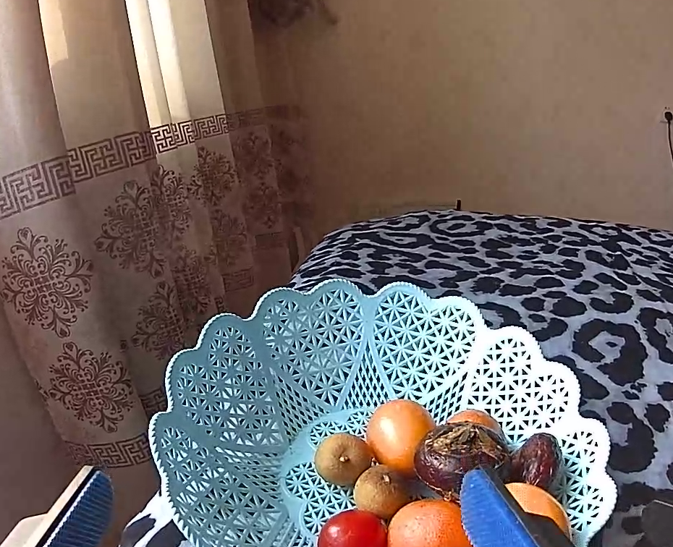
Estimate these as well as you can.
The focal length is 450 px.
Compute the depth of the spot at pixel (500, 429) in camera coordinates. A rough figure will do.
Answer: 8 inches
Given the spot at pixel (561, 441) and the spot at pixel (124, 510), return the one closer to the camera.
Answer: The spot at pixel (561, 441)
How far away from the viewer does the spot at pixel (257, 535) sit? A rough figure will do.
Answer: 6 inches
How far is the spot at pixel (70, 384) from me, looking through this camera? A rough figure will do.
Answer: 20 inches
